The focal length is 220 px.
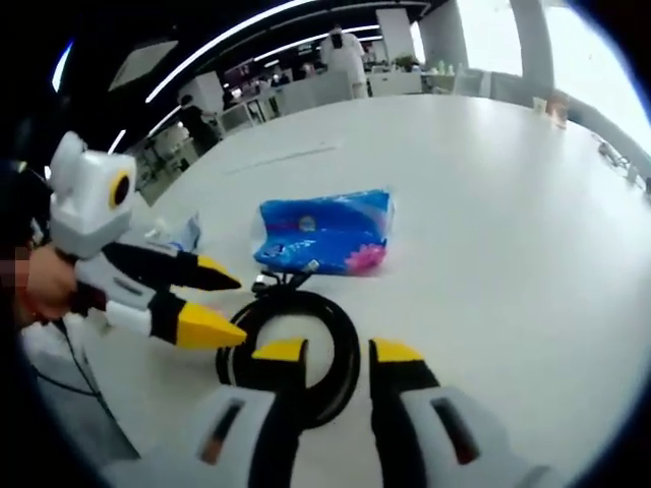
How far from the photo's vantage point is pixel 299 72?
91.69 inches

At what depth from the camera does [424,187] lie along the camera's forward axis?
0.24 meters

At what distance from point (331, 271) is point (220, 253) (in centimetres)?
15.9

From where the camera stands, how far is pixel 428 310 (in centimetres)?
14.2

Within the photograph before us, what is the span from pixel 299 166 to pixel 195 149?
13.216 ft

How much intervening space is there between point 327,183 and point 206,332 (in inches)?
9.70

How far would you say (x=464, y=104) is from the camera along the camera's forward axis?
51.3 cm

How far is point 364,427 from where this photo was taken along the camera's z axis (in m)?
0.10

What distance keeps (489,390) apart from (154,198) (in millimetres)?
5358

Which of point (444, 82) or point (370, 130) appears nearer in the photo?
point (370, 130)

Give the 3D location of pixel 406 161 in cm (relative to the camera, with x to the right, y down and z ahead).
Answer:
(10.8, -13.0, 29.1)

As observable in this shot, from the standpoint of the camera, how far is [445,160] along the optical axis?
27.4 centimetres

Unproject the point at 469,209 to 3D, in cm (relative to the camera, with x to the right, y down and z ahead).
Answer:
(14.7, -4.0, 19.7)

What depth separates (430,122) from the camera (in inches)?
15.74

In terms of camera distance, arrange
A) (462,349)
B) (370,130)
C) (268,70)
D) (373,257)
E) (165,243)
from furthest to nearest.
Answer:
1. (268,70)
2. (370,130)
3. (165,243)
4. (373,257)
5. (462,349)

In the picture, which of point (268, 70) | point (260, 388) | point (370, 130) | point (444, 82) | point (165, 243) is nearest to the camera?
point (260, 388)

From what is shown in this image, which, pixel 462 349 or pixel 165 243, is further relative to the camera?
pixel 165 243

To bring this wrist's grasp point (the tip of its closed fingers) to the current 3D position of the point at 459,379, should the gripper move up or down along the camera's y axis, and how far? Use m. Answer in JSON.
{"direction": "down", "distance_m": 0.031}

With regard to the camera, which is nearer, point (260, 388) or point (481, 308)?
point (260, 388)

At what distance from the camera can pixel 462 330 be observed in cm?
12.3

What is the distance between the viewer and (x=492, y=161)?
9.85 inches

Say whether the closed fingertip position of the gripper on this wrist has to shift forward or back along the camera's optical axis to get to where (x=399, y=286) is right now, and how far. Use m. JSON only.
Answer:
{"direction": "forward", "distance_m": 0.035}

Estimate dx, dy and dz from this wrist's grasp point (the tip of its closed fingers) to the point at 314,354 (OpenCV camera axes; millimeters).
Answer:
(-26, 23, 13)

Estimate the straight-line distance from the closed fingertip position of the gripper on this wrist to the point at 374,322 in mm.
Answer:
27

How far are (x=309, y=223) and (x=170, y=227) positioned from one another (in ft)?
1.20

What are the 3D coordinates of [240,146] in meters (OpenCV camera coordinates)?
(-0.333, -0.355, 0.644)

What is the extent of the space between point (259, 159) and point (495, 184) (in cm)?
48.0
